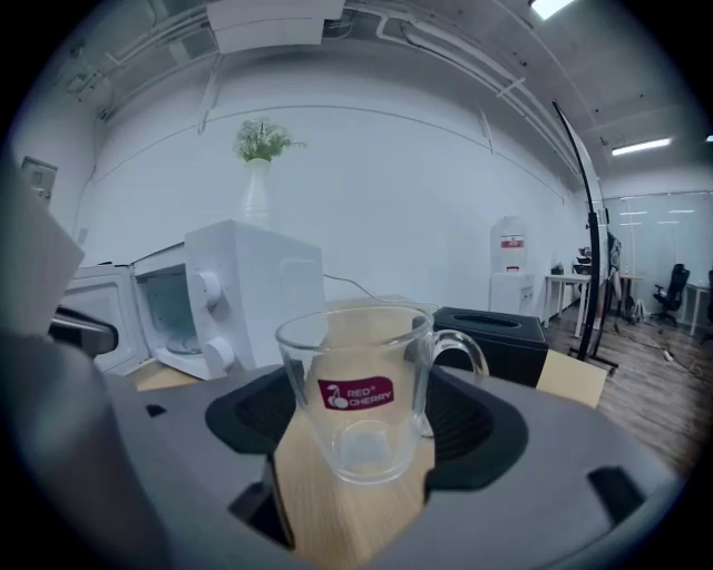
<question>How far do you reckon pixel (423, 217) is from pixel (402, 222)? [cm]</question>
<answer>18.2</answer>
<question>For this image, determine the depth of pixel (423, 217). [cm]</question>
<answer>111.8</answer>
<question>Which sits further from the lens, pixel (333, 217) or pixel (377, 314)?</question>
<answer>pixel (333, 217)</answer>
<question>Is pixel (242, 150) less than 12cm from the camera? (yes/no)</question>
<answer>no</answer>
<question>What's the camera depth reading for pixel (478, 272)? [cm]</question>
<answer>128.7</answer>
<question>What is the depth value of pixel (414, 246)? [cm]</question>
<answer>111.8</answer>
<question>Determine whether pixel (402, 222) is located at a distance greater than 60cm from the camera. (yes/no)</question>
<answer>yes</answer>
